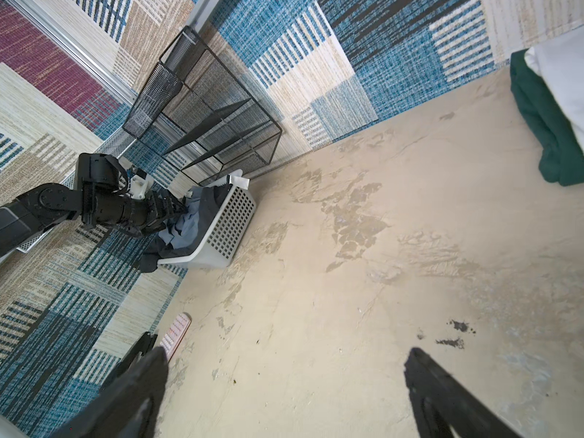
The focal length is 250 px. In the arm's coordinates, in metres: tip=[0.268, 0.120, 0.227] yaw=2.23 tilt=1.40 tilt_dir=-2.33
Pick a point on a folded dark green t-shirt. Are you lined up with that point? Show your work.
Folded dark green t-shirt: at (540, 113)
Spot straight below the gripper: below the picture
Error right in the picture ~ 0.227 m
Error up in the picture ~ 0.244 m
Picture right, in the arm's axes = (cos(yaw), sin(yaw)) = (cos(2.23), sin(2.23)) = (-0.612, 0.790)
Picture up, in the arm's axes = (-sin(yaw), cos(yaw)) = (-0.790, -0.612)
Move = error right * picture right + error up * picture up = 0.227 * (-0.612, 0.790) + 0.244 * (-0.790, -0.612) = (-0.332, 0.030) m
Target = tip + move = (0.268, 0.120) + (-0.332, 0.030) = (-0.064, 0.150) m
Distance to move = sqrt((-0.332)**2 + 0.030**2) = 0.333 m
Lined up (within 0.02 m)? 0.333 >= 0.02, so no
